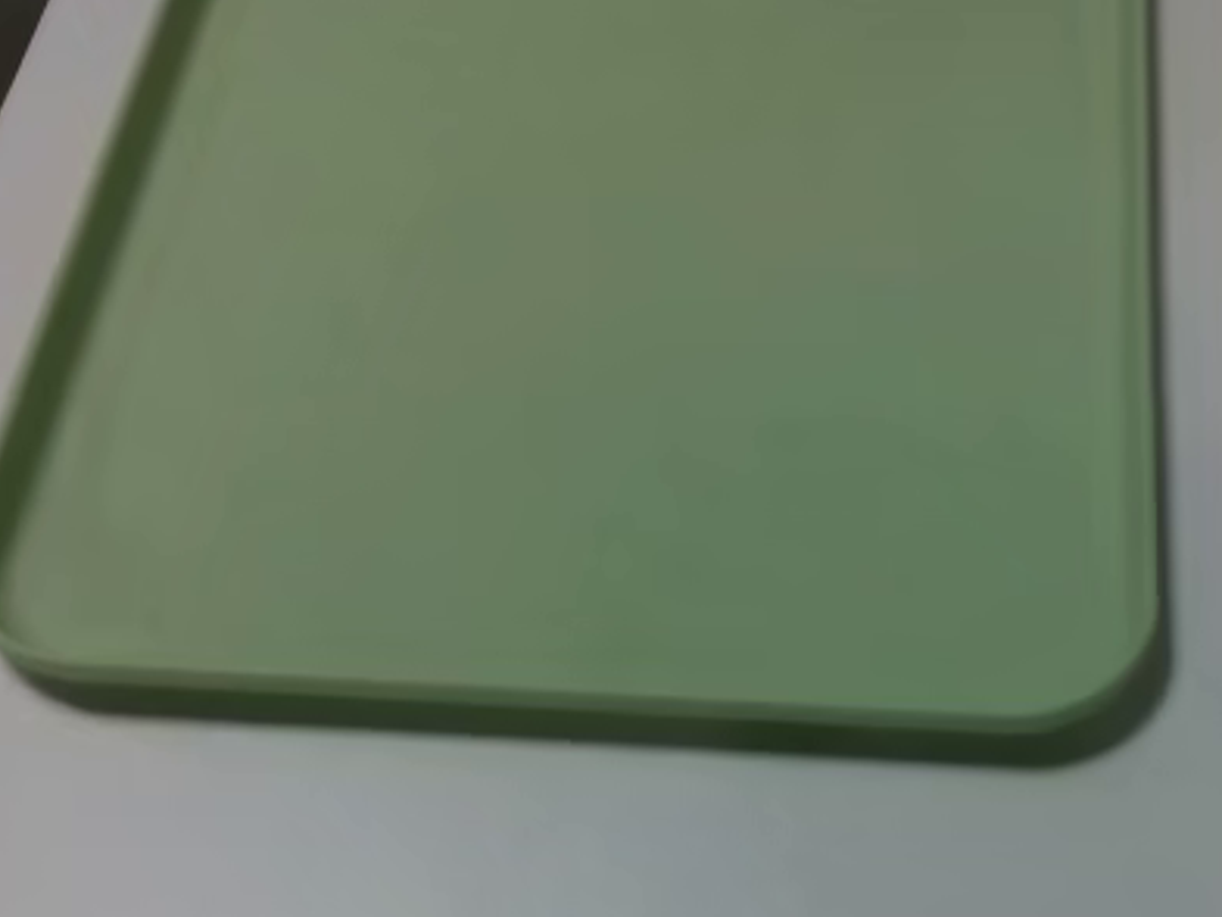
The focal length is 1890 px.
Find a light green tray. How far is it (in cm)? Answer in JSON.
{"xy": [534, 363], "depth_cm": 45.8}
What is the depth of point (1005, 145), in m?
0.500
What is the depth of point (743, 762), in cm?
40.1
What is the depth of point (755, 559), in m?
0.428
